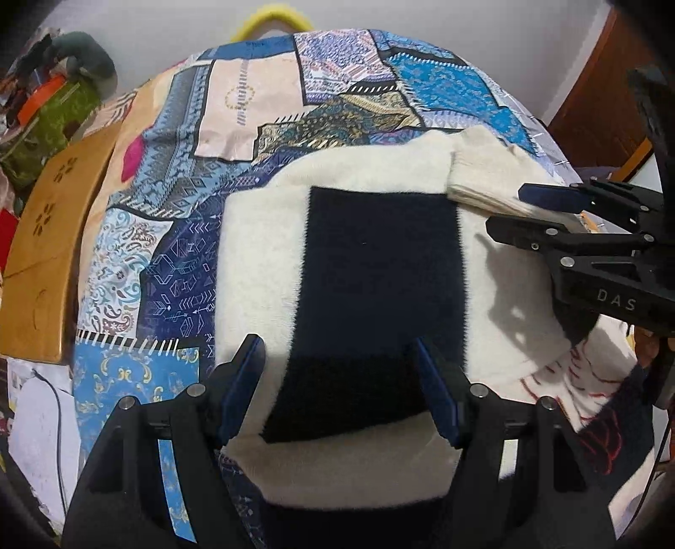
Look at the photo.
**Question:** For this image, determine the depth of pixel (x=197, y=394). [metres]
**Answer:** 0.071 metres

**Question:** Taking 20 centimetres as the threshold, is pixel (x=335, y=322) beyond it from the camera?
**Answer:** No

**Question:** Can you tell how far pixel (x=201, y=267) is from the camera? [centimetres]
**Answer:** 18.5 centimetres

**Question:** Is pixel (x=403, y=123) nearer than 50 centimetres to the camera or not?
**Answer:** Yes

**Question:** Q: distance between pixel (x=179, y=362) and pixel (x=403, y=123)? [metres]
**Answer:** 0.335 metres

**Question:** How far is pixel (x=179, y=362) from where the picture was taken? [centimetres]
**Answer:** 15.7 centimetres

